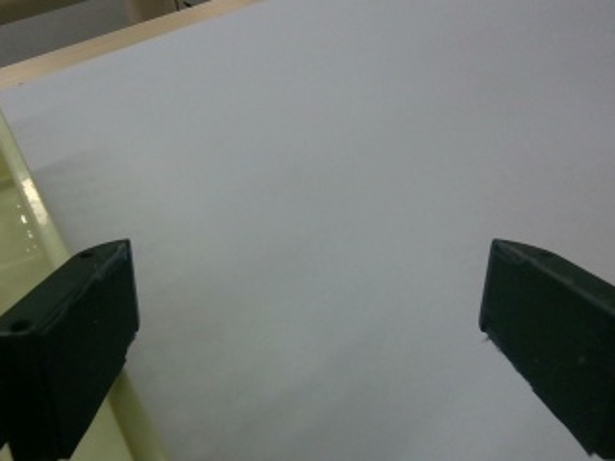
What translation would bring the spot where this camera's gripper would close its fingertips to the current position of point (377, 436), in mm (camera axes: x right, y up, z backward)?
(25, -70, -45)

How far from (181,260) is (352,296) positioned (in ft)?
0.29

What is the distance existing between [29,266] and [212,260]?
97 millimetres

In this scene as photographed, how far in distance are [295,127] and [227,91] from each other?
7.4 cm

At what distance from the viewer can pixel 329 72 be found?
342mm

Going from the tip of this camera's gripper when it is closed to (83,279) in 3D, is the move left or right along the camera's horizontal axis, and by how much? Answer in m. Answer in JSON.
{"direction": "left", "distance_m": 0.042}

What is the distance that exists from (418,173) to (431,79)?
11.5cm

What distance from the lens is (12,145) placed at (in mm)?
145

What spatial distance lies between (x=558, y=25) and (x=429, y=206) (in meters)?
0.28

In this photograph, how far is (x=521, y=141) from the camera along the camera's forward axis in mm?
279

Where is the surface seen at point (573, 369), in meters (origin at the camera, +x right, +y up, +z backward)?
(0.046, -0.024, -0.075)

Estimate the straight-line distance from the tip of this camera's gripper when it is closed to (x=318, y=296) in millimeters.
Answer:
90

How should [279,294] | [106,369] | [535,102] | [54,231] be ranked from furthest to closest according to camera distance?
1. [535,102]
2. [279,294]
3. [54,231]
4. [106,369]

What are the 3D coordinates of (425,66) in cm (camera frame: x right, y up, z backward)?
(9.5, 13.3, -34.5)

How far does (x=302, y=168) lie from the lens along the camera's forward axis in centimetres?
26.2

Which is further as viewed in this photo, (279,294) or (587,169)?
(587,169)

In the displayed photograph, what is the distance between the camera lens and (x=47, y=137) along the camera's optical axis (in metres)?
0.29

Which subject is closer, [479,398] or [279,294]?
[479,398]

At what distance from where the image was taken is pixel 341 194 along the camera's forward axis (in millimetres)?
246

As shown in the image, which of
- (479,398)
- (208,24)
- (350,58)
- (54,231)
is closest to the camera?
(54,231)

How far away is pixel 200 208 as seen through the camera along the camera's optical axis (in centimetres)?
23.9

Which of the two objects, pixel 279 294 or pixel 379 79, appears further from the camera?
pixel 379 79

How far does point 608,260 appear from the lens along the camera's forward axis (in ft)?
0.70

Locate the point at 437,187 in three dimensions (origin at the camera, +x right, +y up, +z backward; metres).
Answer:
(0.075, 0.025, -0.250)

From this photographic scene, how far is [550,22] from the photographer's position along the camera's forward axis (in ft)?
1.30

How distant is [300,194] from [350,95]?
11.5 centimetres

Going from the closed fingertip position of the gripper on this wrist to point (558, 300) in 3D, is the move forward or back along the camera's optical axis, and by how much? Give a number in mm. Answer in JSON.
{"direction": "back", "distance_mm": 35}
